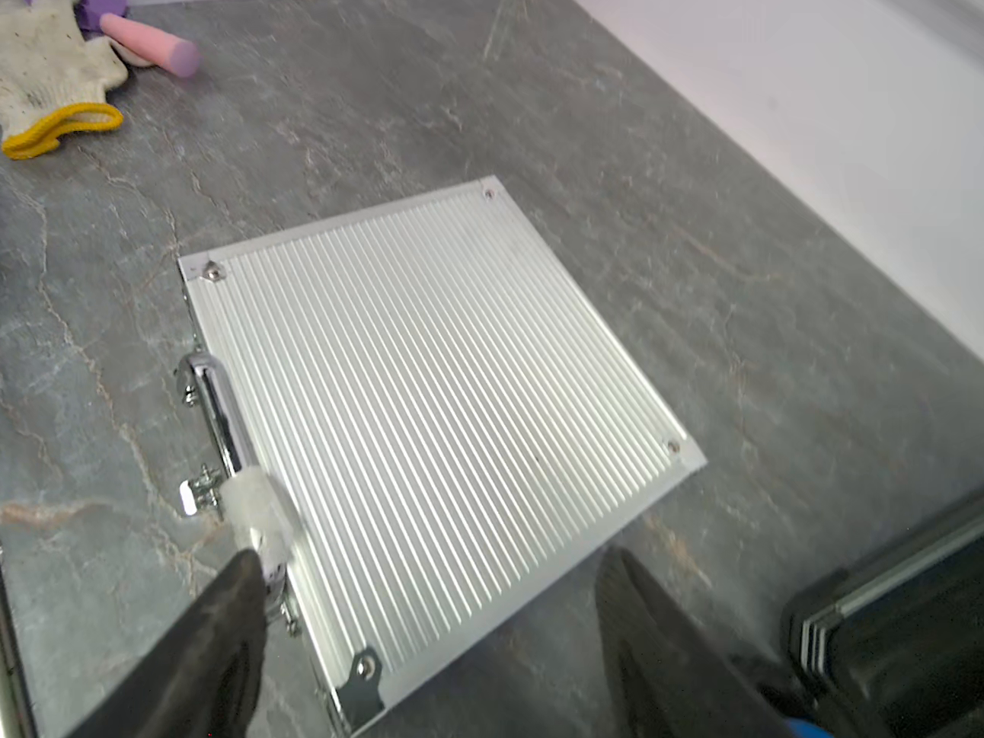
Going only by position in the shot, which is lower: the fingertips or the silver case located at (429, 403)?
the fingertips
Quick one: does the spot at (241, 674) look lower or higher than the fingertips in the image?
lower
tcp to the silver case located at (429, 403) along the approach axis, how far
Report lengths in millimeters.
189 millimeters
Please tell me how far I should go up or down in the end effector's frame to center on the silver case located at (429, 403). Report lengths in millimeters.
107 millimeters down
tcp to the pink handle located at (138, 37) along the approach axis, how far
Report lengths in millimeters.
368 millimeters
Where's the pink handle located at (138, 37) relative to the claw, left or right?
left
